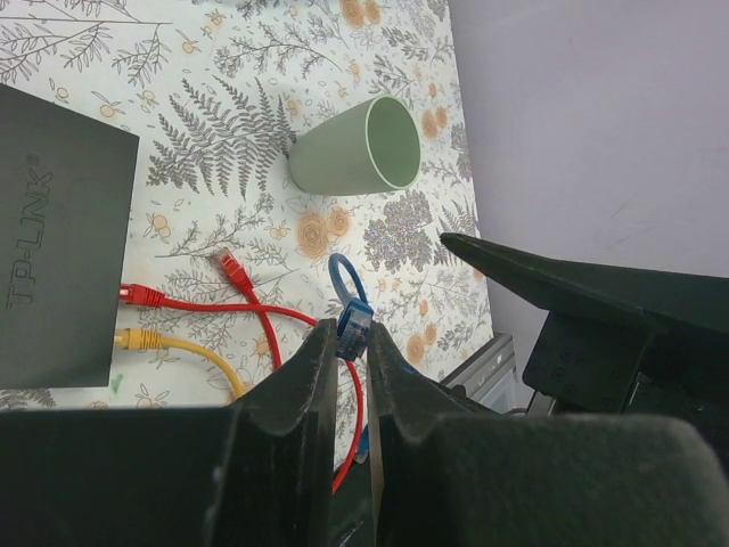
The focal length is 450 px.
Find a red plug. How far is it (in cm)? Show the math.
Location: (138, 295)
Edges: (119, 292), (163, 298)
Apparent span = √((163 - 119)² + (298 - 292)²) = 44 px
True span ≈ 2.8 cm
Distance from the camera = focal length × true span / apparent span = 450 × 2.8 / 44 = 28.6 cm
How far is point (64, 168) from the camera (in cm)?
25.1
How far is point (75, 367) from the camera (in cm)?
24.8
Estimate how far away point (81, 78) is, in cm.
28.4
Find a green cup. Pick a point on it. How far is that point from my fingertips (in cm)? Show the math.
Where the fingertips would meet: pixel (351, 331), depth ≈ 14.9 cm
Green cup: pixel (362, 150), depth ≈ 34.1 cm
Forward = object depth - fingertip depth = 34.1 - 14.9 = 19.2 cm
Right of the fingertips ≈ 0.7 cm
Down from the fingertips ≈ -11.5 cm
Total distance = √(forward² + right² + down²) = √(19.2² + 0.7² + (-11.5)²) = 22.4 cm
